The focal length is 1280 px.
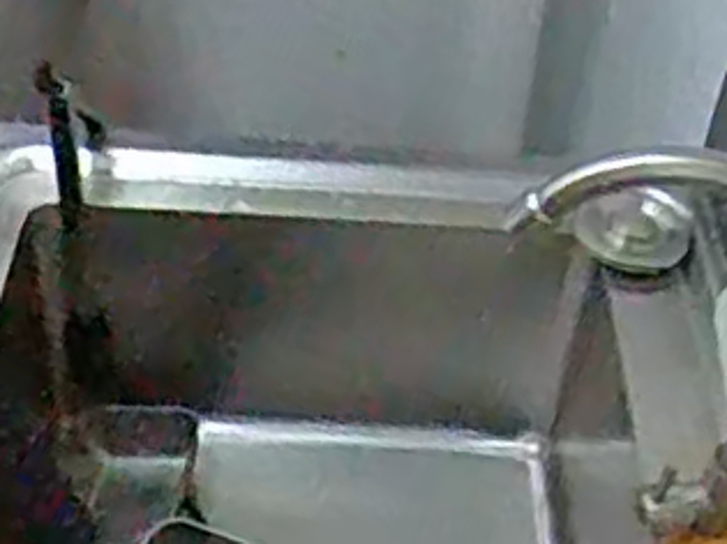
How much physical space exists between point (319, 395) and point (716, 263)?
34.8 cm

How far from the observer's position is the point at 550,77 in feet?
4.85

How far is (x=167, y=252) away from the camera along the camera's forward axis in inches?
37.69

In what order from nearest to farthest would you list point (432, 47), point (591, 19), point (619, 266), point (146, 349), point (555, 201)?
point (555, 201)
point (619, 266)
point (146, 349)
point (591, 19)
point (432, 47)

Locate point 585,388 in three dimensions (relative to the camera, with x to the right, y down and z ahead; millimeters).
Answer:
(174, 92, 1005)

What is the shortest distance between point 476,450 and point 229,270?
0.835 ft

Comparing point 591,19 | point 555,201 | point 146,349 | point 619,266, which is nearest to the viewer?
point 555,201

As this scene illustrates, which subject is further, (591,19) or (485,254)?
(591,19)

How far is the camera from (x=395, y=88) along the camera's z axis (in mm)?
1599

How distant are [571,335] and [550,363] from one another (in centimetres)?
3.7

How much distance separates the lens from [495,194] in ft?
3.03

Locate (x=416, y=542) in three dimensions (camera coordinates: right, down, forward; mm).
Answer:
(42, 212, 1007)

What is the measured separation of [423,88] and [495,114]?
0.10 metres

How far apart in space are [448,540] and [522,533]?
0.06m

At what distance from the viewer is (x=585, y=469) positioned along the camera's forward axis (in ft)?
3.45

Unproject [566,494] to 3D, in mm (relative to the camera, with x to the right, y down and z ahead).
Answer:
(169, 185, 1068)

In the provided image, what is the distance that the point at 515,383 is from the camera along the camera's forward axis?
102.2 centimetres

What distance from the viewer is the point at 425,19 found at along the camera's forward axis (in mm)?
1524

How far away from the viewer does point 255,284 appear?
38.50 inches

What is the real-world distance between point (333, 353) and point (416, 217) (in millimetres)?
158

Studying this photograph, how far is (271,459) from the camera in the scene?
3.412ft

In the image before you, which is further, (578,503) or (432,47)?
(432,47)

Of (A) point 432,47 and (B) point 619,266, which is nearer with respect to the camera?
(B) point 619,266
